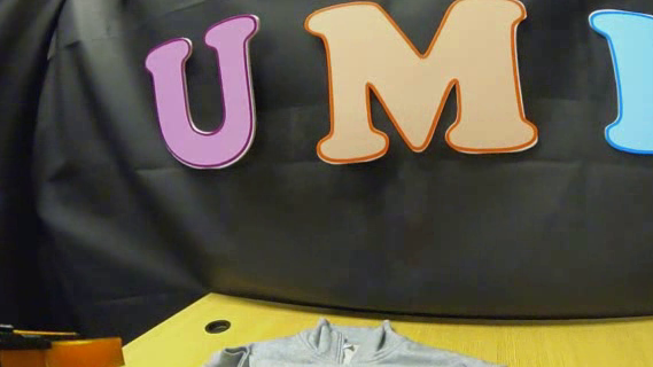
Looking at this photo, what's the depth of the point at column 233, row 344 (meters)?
~0.579 meters
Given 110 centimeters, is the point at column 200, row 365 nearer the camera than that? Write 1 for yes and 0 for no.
1
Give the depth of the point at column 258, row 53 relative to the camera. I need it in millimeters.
~666 millimeters
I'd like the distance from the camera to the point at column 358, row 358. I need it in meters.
~0.506 meters
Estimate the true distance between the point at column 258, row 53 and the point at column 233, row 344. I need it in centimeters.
~60.3 centimeters
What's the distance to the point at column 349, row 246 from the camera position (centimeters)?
~65.6 centimeters
